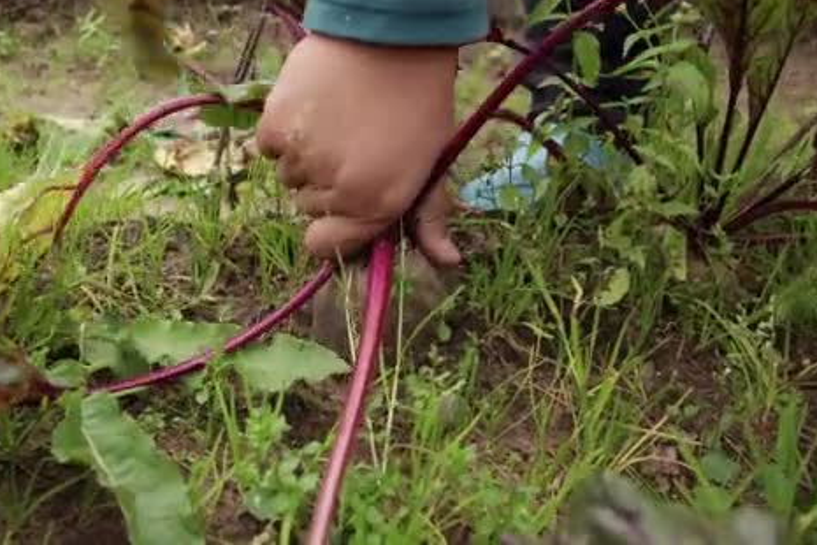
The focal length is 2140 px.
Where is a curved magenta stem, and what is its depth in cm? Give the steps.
Pixel: (231, 343)
Edges: (90, 391), (332, 273)
Apparent size = √((332 - 90)² + (391 - 273)²) = 269 px
Physical size ≈ 12.8 cm
Depth = focal length · physical size / apparent size = 2140 · 12.8 / 269 = 101.8 cm
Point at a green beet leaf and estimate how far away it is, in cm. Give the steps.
Pixel: (287, 364)
Edges: (234, 366), (343, 361)
Apparent size = √((343 - 234)² + (366 - 361)²) = 109 px
Physical size ≈ 5.0 cm
Depth = focal length · physical size / apparent size = 2140 · 5.0 / 109 = 98.2 cm
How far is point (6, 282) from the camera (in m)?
1.05
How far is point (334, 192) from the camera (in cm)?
99.7
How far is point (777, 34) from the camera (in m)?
1.08
